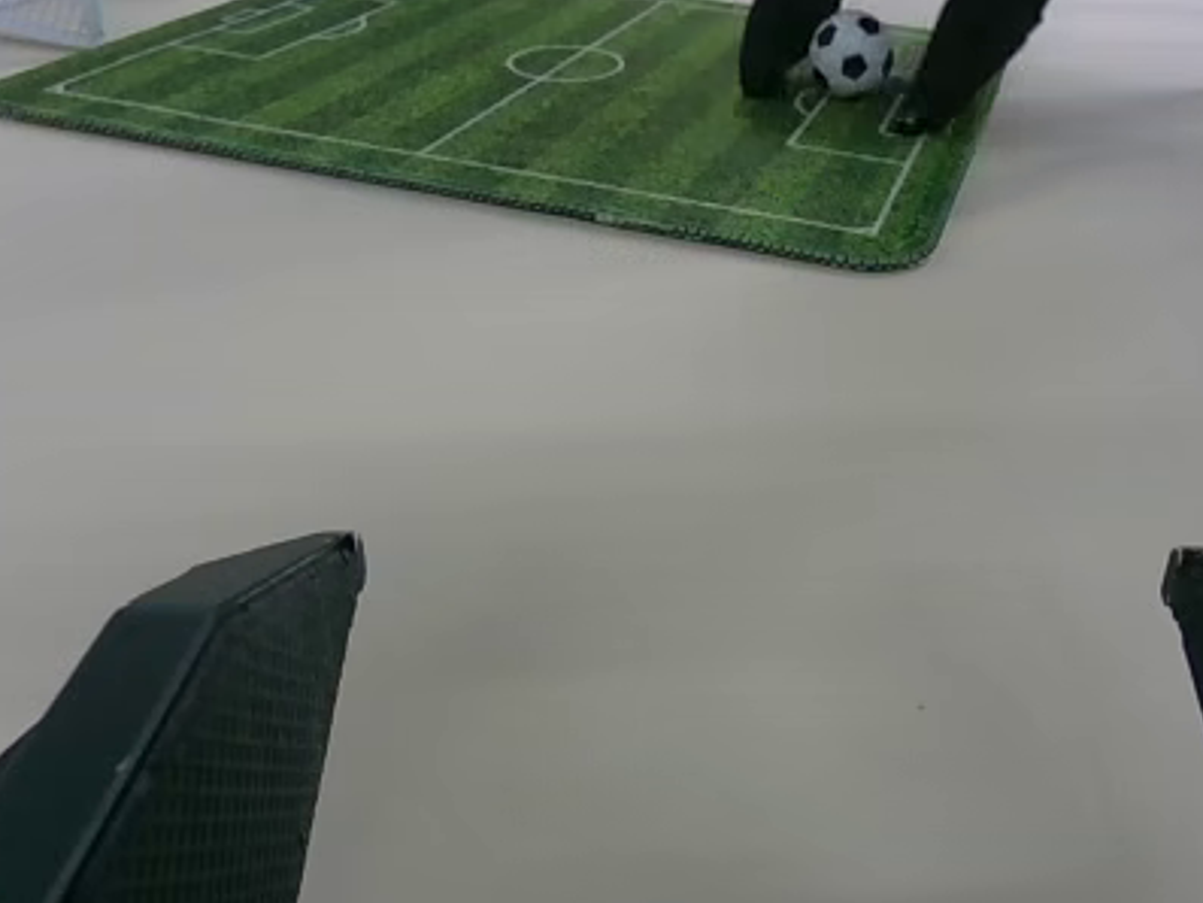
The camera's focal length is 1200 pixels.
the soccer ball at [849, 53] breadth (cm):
2.2
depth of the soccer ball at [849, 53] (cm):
31.5
